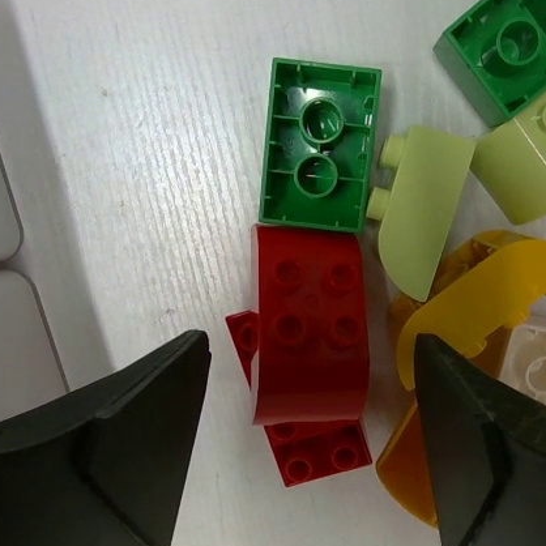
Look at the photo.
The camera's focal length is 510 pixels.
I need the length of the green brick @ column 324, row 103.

approx. 0.047 m

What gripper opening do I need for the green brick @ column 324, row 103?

approx. 0.031 m

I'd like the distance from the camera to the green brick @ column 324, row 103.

approx. 0.151 m

